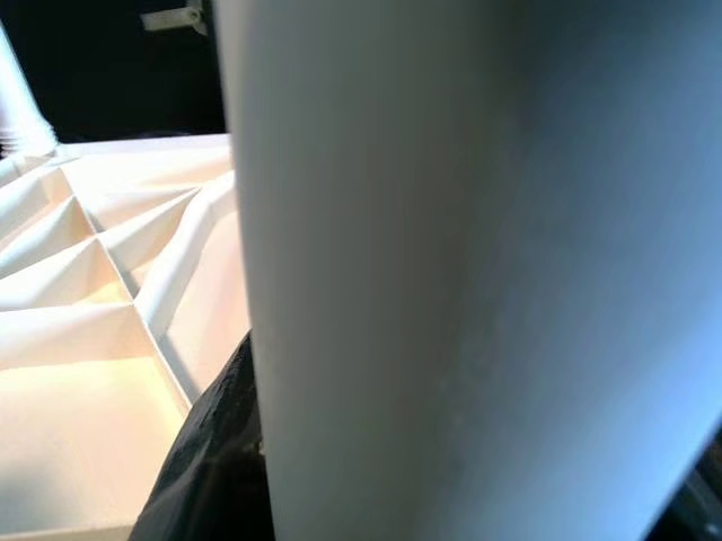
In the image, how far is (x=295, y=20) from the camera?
58 millimetres

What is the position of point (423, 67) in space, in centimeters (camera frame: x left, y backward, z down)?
(-0.6, -4.6, -2.0)

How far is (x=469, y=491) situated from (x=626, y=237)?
39 millimetres

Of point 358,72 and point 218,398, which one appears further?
point 218,398

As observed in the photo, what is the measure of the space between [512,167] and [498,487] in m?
0.043

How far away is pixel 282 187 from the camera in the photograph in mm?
59

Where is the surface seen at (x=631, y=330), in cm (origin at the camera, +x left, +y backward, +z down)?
(-3.2, -5.4, 0.8)

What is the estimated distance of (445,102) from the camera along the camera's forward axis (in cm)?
4.7

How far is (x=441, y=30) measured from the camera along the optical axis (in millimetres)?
44

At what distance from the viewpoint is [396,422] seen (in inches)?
2.36

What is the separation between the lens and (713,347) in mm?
56

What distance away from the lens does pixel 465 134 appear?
0.154ft

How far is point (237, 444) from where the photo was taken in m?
0.064

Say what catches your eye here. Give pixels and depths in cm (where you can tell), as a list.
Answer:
- held leg (452, 272): 5.1 cm
- ribbed underside (102, 292)

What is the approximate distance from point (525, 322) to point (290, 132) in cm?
3.5

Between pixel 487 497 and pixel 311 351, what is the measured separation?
32mm
